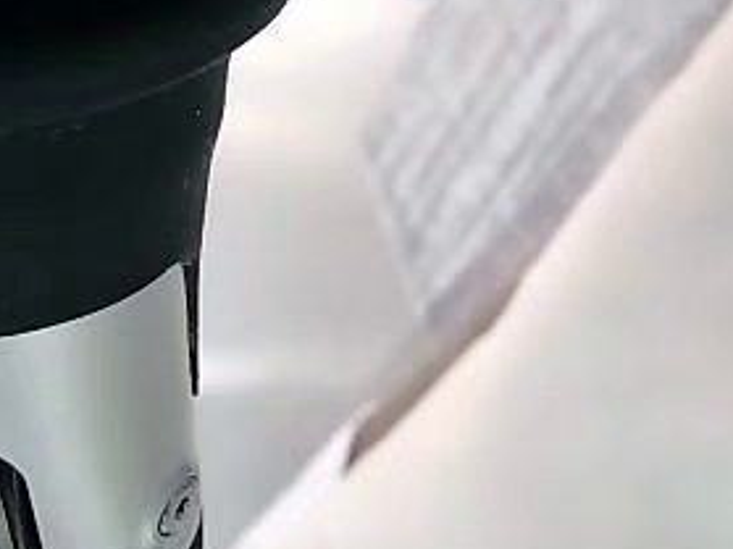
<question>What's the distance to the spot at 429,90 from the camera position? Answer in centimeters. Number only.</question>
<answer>114.5</answer>
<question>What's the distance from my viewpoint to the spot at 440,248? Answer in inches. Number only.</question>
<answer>43.9</answer>
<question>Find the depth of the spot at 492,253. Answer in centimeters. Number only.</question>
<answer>100.7</answer>
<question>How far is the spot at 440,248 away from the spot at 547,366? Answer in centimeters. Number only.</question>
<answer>76.1</answer>
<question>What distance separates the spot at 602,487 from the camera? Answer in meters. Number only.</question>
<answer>0.314</answer>
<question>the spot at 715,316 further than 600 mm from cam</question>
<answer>No.</answer>
